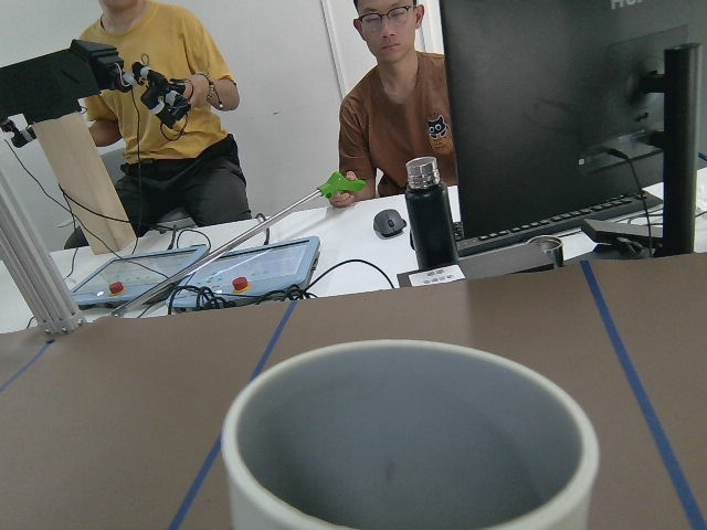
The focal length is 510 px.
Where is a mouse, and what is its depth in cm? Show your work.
Position in the image: (389, 224)
Edges: (373, 231), (401, 217)
Size in the image = √((401 − 373)² + (231 − 217)²) = 31 px
Actual size ≈ 7.0 cm
Depth = focal length × actual size / size in the image = 510 × 7.0 / 31 = 115.2 cm
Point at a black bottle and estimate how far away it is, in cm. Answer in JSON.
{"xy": [429, 210], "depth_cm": 81.3}
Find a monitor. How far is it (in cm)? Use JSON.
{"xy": [552, 98], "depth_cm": 65.8}
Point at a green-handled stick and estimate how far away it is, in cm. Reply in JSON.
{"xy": [343, 184], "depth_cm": 132.5}
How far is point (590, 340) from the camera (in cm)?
52.7
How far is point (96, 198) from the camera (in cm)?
145.4
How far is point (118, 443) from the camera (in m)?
0.553
